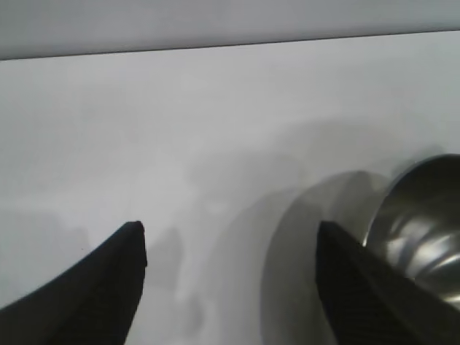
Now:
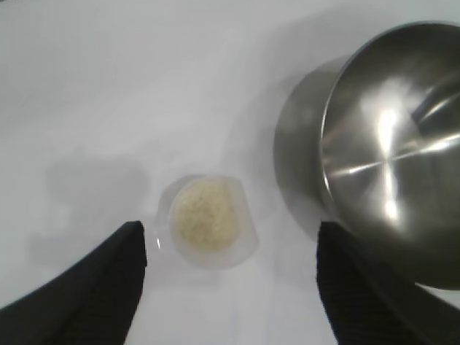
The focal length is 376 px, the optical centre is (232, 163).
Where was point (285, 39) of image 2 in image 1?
[257, 187]
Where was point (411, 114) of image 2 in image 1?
hidden
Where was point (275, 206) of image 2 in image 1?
out of view
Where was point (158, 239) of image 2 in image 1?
out of view
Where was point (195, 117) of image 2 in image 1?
hidden
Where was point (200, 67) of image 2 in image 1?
[147, 213]
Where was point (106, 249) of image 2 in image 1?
on the gripper
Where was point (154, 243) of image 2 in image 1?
out of view
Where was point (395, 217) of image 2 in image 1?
out of view
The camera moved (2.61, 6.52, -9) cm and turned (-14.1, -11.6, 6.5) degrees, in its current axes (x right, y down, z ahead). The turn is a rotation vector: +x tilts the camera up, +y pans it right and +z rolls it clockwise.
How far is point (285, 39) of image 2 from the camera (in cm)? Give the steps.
Same point in image 1: (257, 187)
Lens distortion: small
Corrected for the turn = (257, 187) rotated by (14.1, 11.6, -6.5) degrees = (334, 85)
Shift in x = 334 − 285 = 49 px
Pixels from centre = 334 − 232 = 102 px
Depth = (focal length × move right − pixels from centre × move ahead) / shift = (376 × 2.61 − 102 × (-9)) / 49 = (981.36 − (-918)) / 49 = 1899.36 / 49 = 38.8 cm
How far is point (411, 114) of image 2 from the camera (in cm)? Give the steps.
Same point in image 1: hidden, so can't triangulate
Estimated depth ≈ 38.6 cm
